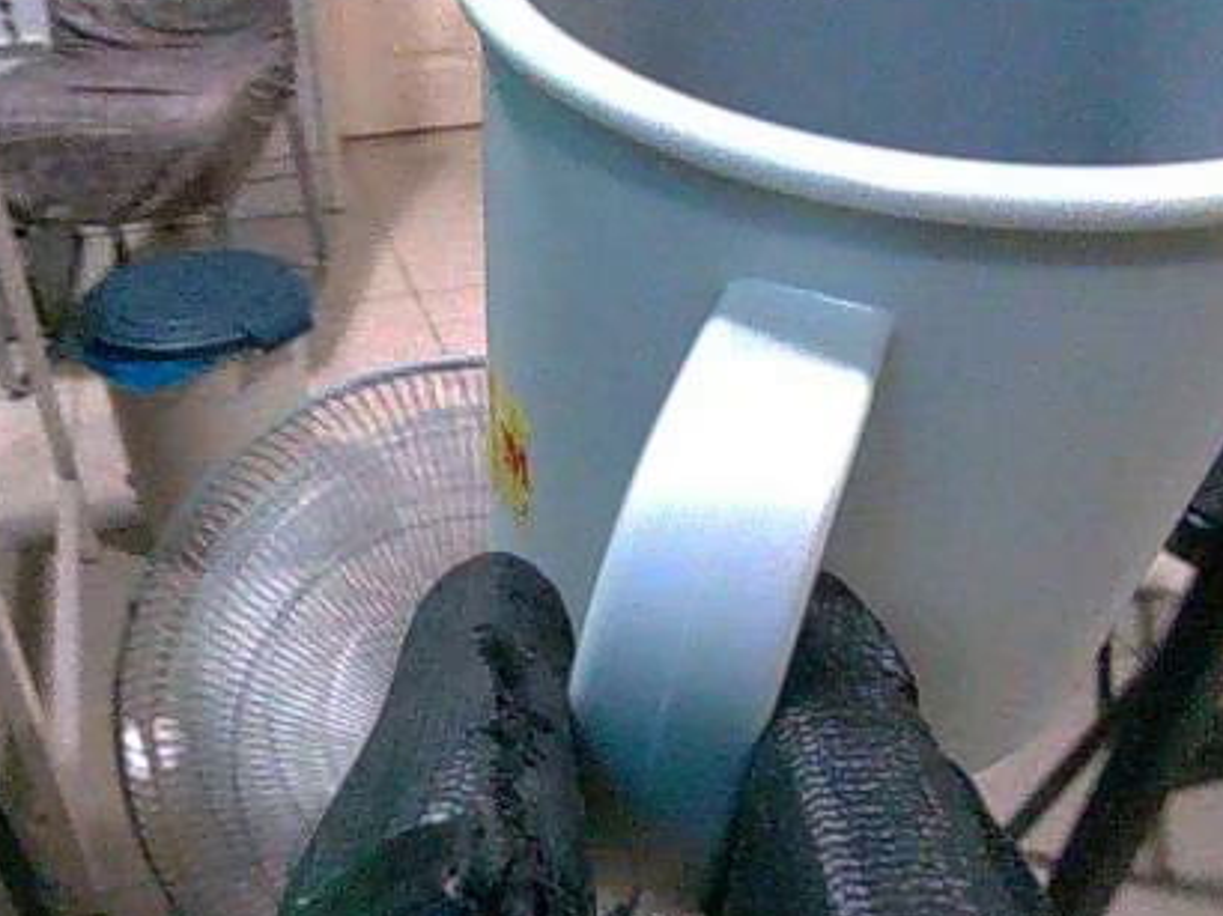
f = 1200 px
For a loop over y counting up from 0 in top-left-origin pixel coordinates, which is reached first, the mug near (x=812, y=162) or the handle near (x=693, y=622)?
the mug
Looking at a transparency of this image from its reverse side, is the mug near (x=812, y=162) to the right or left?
left
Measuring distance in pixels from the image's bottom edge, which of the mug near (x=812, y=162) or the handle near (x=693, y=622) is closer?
the handle
